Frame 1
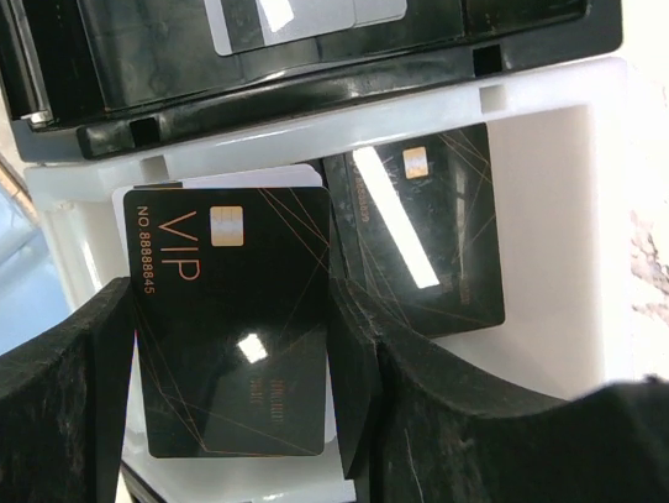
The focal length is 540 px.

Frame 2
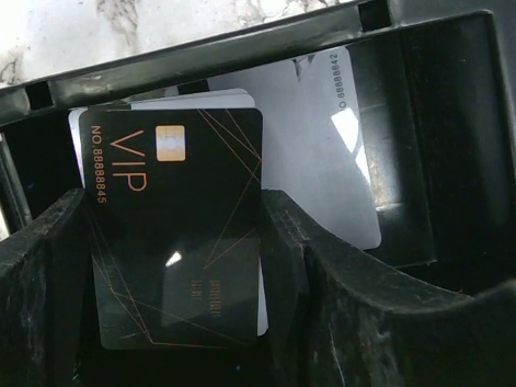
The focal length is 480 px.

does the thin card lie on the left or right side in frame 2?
left
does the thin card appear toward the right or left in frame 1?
left
